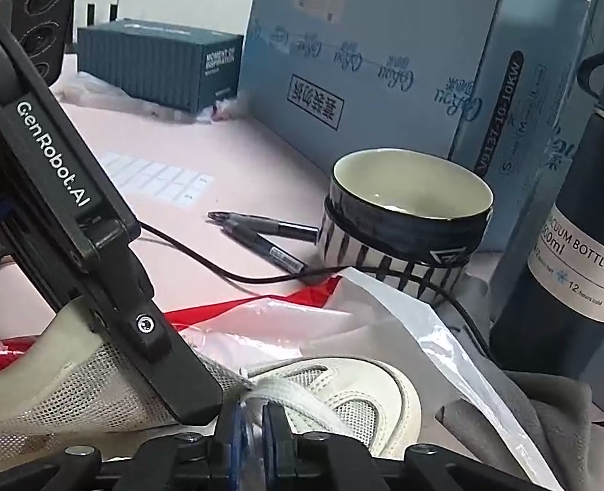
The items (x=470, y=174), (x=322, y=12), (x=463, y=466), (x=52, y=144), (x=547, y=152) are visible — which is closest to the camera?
(x=463, y=466)

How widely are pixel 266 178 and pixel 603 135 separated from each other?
1.152 ft

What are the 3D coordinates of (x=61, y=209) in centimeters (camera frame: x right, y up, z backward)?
(-6.1, 1.0, -11.7)

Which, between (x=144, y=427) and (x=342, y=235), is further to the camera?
(x=342, y=235)

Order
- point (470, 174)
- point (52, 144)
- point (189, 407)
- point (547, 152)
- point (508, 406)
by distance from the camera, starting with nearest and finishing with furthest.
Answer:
point (52, 144)
point (189, 407)
point (508, 406)
point (547, 152)
point (470, 174)

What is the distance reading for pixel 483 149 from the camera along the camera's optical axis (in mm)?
403

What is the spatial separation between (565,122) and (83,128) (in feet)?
1.639

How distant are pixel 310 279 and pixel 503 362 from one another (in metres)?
0.143

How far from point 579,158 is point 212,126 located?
1.624 ft

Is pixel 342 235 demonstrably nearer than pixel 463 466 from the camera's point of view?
No

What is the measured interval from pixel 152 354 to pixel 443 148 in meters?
0.327

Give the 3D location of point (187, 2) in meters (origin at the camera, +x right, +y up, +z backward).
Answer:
(-0.462, 1.063, -1.927)

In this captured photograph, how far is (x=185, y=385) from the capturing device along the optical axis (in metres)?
0.152

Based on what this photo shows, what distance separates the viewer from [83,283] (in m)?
0.134

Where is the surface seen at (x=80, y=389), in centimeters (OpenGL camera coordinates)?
(-6.6, -4.3, -13.4)

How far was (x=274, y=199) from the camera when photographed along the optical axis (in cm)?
46.3

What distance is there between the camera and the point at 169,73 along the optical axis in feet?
1.991

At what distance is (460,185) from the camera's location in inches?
14.22

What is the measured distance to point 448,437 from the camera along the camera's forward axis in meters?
0.223

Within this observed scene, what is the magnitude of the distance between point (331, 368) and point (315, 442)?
0.271 feet

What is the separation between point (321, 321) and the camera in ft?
0.885

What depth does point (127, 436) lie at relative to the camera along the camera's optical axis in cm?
15.0

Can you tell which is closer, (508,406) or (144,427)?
(144,427)
